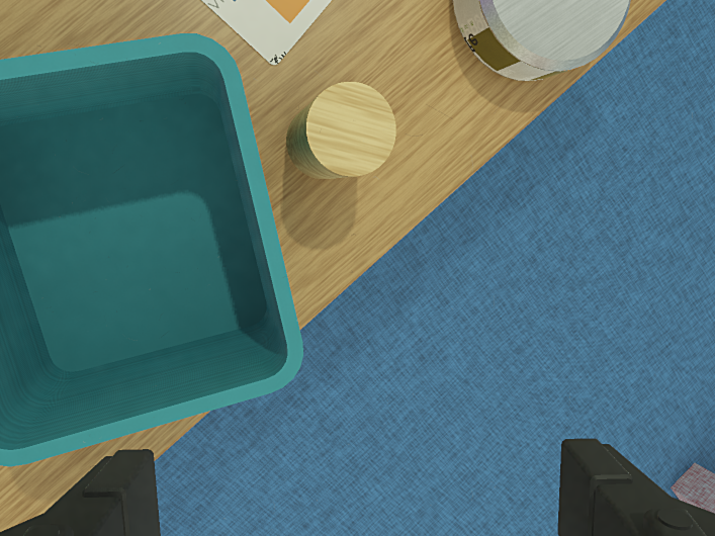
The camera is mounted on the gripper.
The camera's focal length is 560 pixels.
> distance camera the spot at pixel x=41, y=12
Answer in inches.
9.5 in.
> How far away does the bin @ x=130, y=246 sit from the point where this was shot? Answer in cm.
26.1 cm.
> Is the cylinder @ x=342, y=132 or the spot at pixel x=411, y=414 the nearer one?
The cylinder @ x=342, y=132.
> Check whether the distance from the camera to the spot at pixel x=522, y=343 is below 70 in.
Yep.
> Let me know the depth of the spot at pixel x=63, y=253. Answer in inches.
10.0 in.
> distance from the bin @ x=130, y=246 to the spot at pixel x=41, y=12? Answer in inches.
4.2 in.
